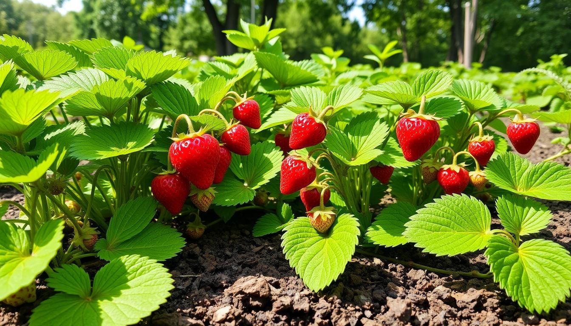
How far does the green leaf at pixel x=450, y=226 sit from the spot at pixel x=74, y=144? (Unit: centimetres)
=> About 27.6 centimetres.
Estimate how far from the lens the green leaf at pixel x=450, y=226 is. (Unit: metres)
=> Roughly 0.305 metres from the viewpoint.
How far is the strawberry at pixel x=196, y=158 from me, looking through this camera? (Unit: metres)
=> It's roughly 0.294 metres from the lens.
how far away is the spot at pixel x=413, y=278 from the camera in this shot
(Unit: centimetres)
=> Depth: 33.6 centimetres.
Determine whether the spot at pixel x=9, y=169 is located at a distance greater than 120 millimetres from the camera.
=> yes
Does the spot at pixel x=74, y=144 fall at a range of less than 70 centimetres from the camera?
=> yes
